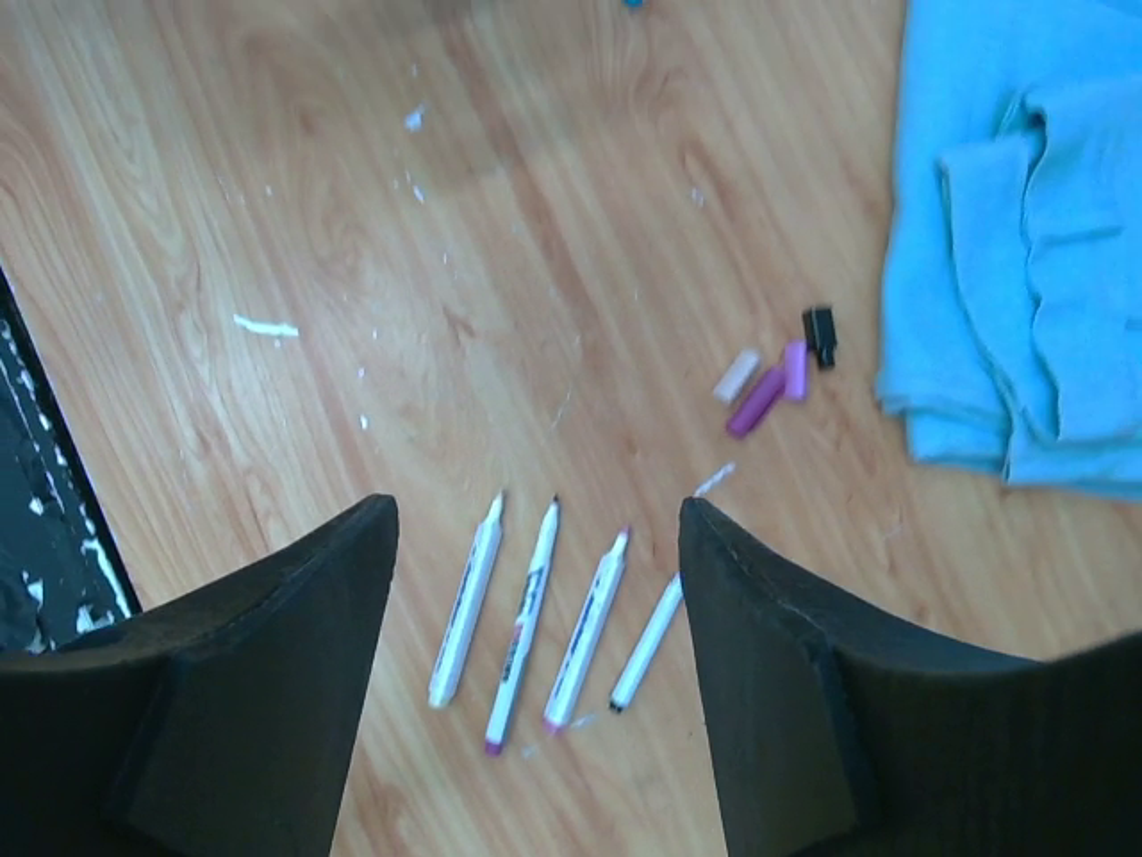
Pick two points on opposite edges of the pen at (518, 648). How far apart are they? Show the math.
Real span ≈ 13.1 cm
Edge pixels: (491, 755), (558, 499)
Apparent span = √((558 - 491)² + (755 - 499)²) = 265 px
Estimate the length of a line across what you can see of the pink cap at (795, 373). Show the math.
Real span ≈ 3.2 cm
Edge pixels: (795, 341), (795, 400)
Apparent span = 400 - 341 = 59 px
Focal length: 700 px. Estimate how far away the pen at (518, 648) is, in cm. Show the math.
Depth = focal length × real span / apparent span = 700 × 13.1 / 265 = 34.6 cm
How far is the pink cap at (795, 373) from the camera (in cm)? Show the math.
Depth = focal length × real span / apparent span = 700 × 3.2 / 59 = 38.0 cm
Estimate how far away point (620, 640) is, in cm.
36.2
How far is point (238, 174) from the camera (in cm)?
36.6
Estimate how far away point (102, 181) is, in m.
0.360
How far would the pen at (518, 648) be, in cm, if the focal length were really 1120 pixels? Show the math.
Depth = focal length × real span / apparent span = 1120 × 13.1 / 265 = 55.4 cm
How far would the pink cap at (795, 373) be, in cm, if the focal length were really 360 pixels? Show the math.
Depth = focal length × real span / apparent span = 360 × 3.2 / 59 = 19.5 cm
